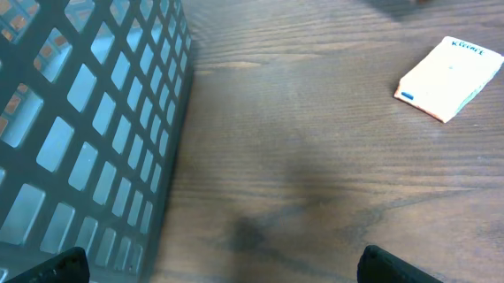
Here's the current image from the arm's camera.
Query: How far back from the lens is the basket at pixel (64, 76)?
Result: Roughly 13.7 cm from the viewpoint.
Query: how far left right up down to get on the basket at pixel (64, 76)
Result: Shift it 7.5 cm left and 4.8 cm up.
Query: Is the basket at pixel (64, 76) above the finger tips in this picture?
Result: Yes.
